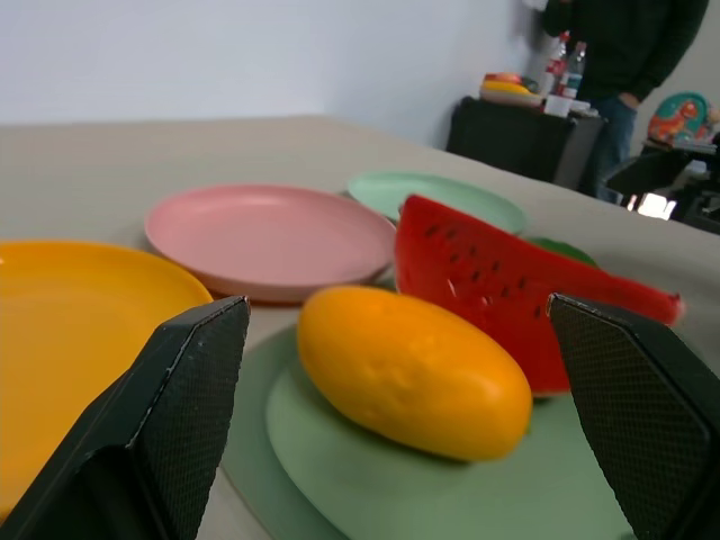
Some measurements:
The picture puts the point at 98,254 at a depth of 27.7 centimeters.
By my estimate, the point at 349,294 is 19.2 centimeters from the camera.
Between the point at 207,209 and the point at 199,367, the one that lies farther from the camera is the point at 207,209.
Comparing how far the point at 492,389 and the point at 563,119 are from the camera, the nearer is the point at 492,389.
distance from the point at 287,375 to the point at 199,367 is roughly 14.4 centimeters
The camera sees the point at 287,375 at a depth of 21.3 centimeters.
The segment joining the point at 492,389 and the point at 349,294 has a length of 7.0 centimeters.
